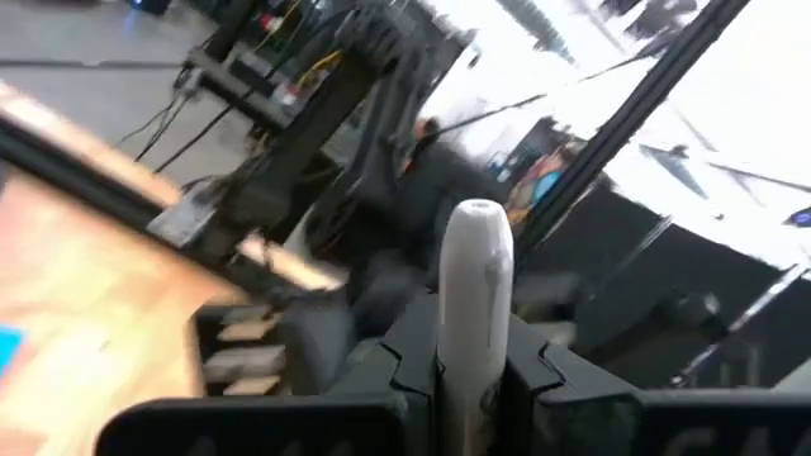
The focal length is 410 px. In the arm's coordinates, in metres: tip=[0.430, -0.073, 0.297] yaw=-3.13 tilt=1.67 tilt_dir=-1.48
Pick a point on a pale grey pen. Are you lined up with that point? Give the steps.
Pale grey pen: pixel (473, 274)
Where the gripper would land if lowered straight down: below the image
Offset right in the image: about -0.012 m
Offset up in the image: about -0.041 m, ignoring height (the point only appears above the landing spot because of the viewpoint)
Image right, in the arm's axes = (cos(yaw), sin(yaw)) = (cos(-3.13), sin(-3.13)) = (-1.000, -0.012)
Image up, in the arm's axes = (-sin(yaw), cos(yaw)) = (0.012, -1.000)
Move = offset right * image right + offset up * image up = -0.012 * (-1.000, -0.012) + (-0.041) * (0.012, -1.000) = (0.012, 0.041) m
New position = tip + move = (0.430, -0.073) + (0.012, 0.041) = (0.442, -0.032) m
Length of the move = sqrt(0.012^2 + 0.041^2) = 0.043 m
Lined up (within 0.02 m)? 0.043 >= 0.02, so no
